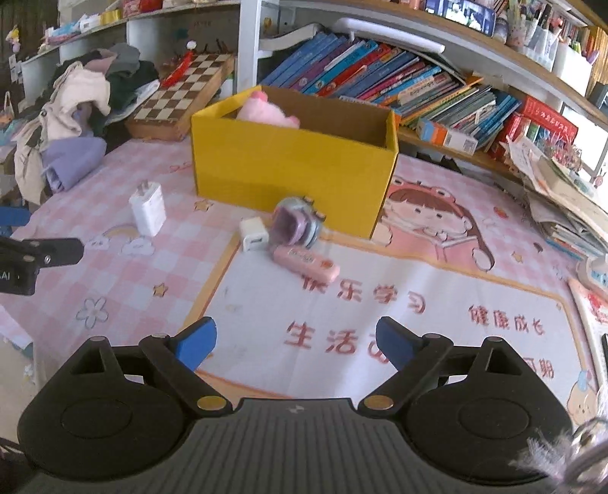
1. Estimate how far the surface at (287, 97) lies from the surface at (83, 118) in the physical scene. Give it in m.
0.431 metres
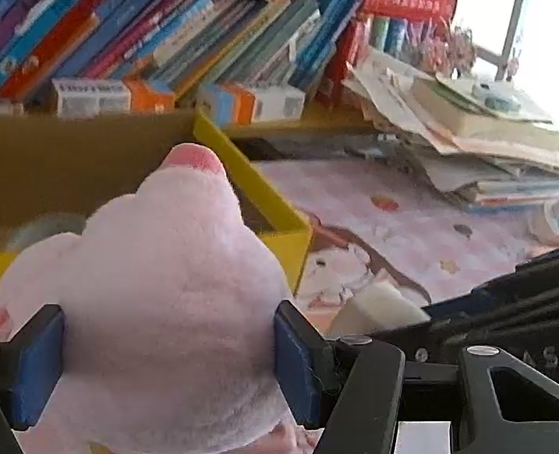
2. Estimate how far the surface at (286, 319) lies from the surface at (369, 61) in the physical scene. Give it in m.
0.813 metres
